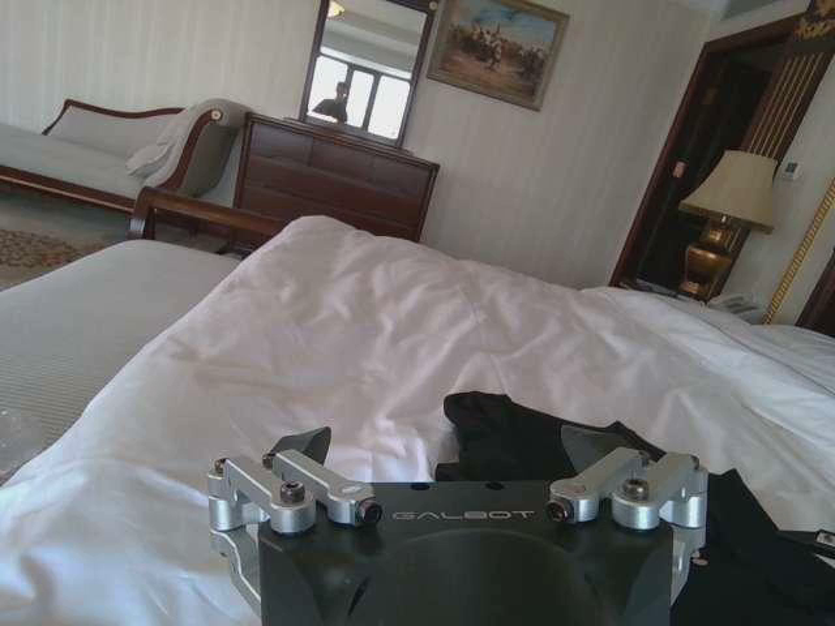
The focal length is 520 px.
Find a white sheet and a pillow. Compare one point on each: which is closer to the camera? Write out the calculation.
White sheet: at (346, 329), depth ≈ 82.4 cm
Pillow: at (149, 157), depth ≈ 281.6 cm
Depths: 82.4 < 281.6
Closer: white sheet
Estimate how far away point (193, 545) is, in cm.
34.8
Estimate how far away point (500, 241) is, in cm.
375.8
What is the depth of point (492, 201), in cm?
365.9
